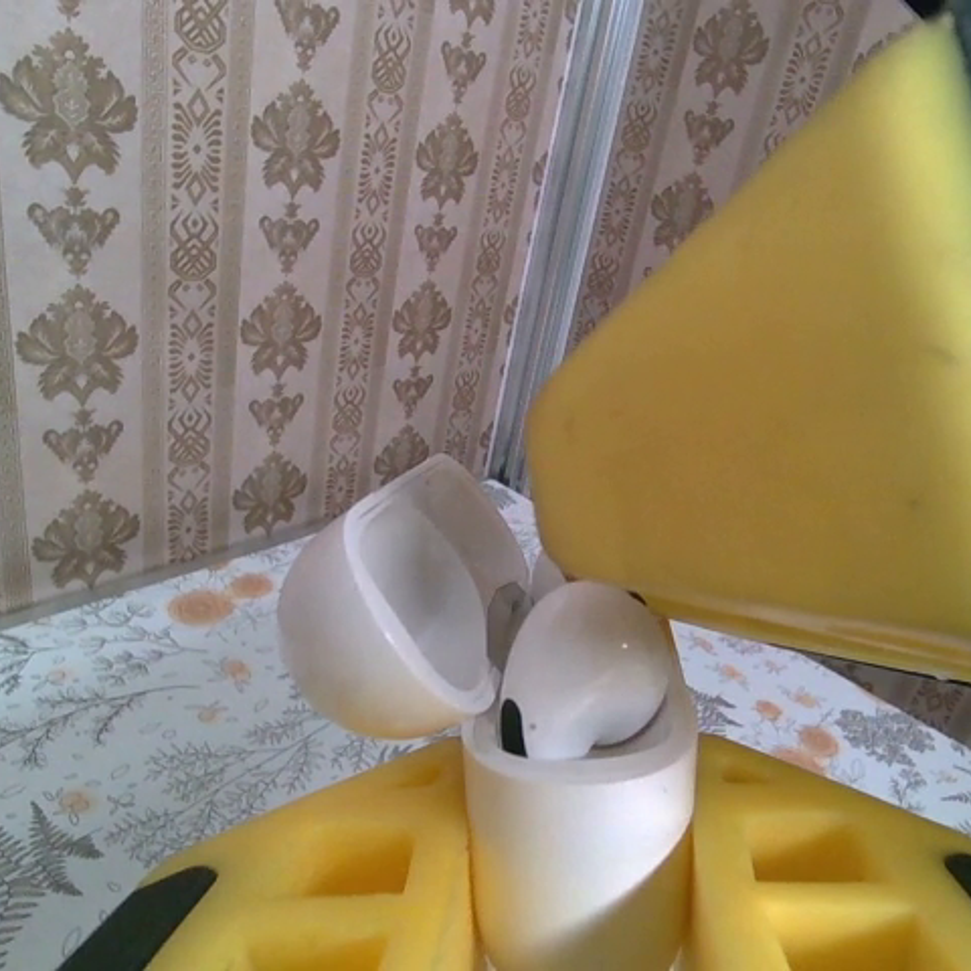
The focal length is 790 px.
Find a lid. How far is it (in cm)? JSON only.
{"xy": [387, 561], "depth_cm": 7.1}
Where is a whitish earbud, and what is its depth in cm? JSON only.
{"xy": [585, 678], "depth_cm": 7.1}
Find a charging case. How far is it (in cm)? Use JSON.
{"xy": [618, 848], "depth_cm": 6.5}
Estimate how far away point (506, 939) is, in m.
0.070
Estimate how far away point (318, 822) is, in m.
0.071
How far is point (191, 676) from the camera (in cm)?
47.2
